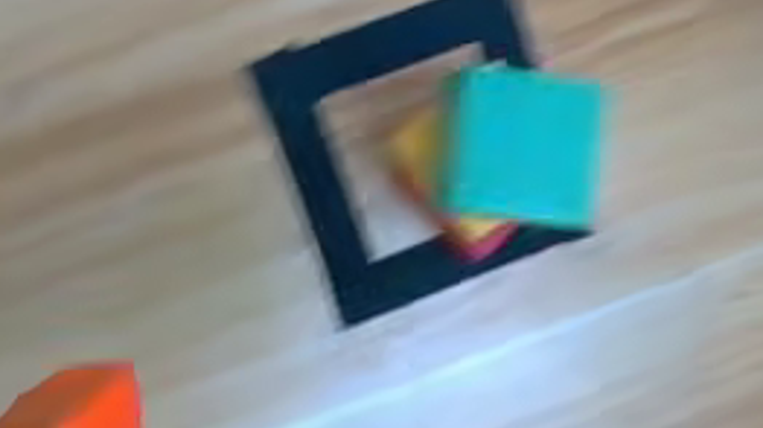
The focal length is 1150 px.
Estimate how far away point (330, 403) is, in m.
0.432
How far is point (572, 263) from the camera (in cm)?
43.8
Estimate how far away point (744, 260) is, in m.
0.447
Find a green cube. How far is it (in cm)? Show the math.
Position in the image: (519, 161)
Edge pixels: (450, 138), (598, 152)
Span in pixels = sqrt((598 - 450)^2 + (152 - 138)^2) = 149 px
Real span ≈ 4.3 cm
Distance = focal length * real span / span in pixels = 1150 * 4.3 / 149 = 33.2 cm
